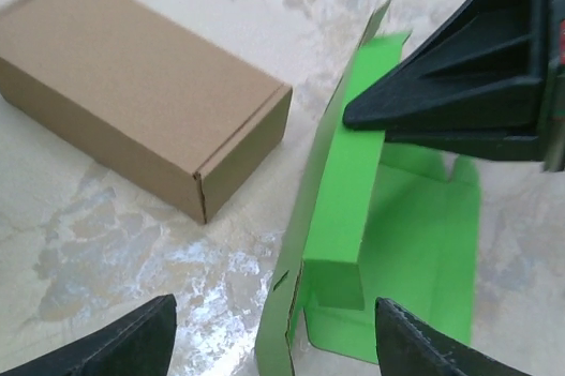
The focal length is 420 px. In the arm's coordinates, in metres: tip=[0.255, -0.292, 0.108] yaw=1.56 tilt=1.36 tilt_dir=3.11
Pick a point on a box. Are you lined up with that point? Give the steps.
Box: pixel (167, 109)
Spot straight below the gripper: (270, 334)
Gap right in the image: about -0.062 m
Gap up in the image: about 0.133 m
Image right, in the arm's axes = (cos(yaw), sin(yaw)) = (cos(1.56), sin(1.56)) = (0.011, 1.000)
Image up, in the arm's axes = (-sin(yaw), cos(yaw)) = (-1.000, 0.011)
Move = gap right * image right + gap up * image up = -0.062 * (0.011, 1.000) + 0.133 * (-1.000, 0.011) = (-0.134, -0.061) m
Goal = tip + move = (0.255, -0.292) + (-0.134, -0.061) = (0.121, -0.353) m
Distance to move = sqrt((-0.134)^2 + (-0.061)^2) = 0.147 m
Lined up (within 0.02 m)? 0.147 >= 0.02, so no
